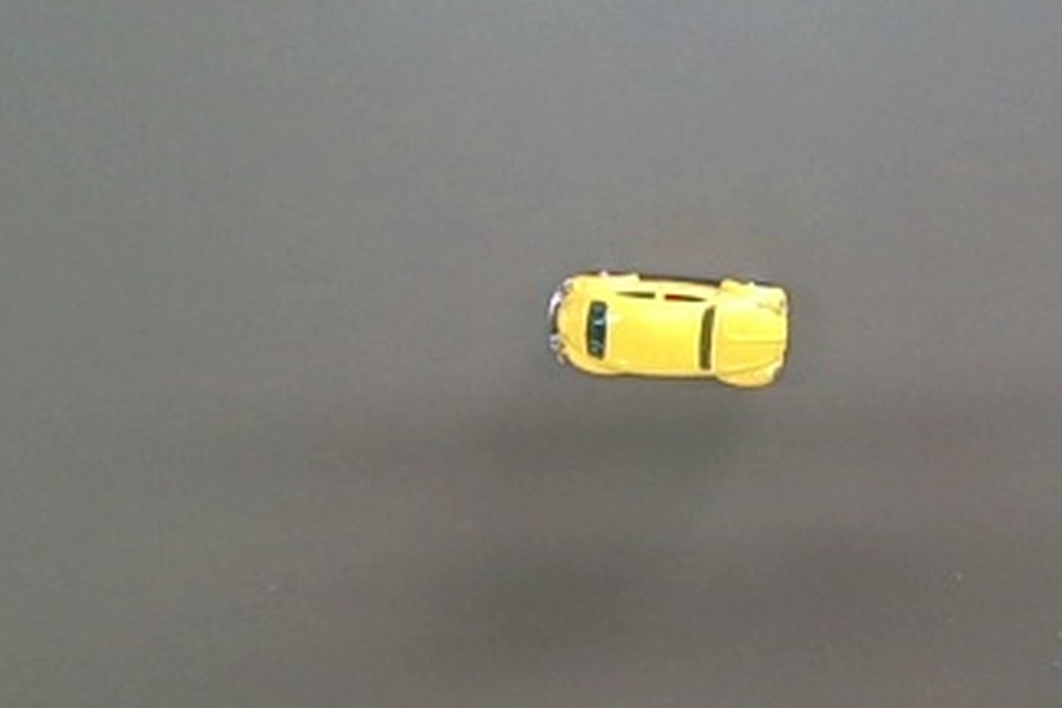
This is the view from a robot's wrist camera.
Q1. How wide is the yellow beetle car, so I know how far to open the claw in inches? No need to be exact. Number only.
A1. 2

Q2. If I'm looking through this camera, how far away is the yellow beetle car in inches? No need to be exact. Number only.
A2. 22

